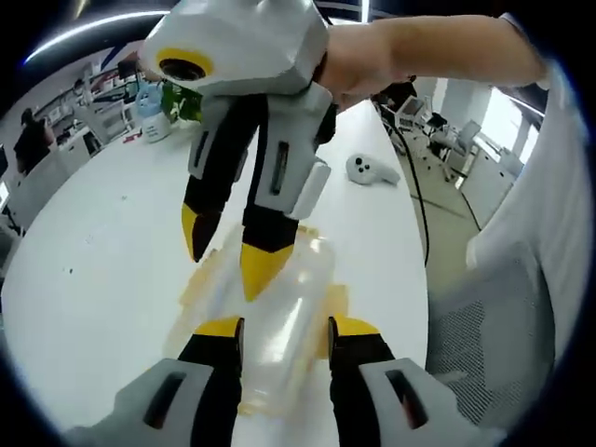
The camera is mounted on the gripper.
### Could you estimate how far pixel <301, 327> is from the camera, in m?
approximately 0.199 meters

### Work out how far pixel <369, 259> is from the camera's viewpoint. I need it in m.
approximately 0.270 meters

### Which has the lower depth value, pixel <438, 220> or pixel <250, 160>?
pixel <250, 160>

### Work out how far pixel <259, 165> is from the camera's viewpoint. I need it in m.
approximately 0.099 meters

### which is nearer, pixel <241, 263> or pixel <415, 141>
pixel <241, 263>

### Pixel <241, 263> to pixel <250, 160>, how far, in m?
approximately 0.360 meters

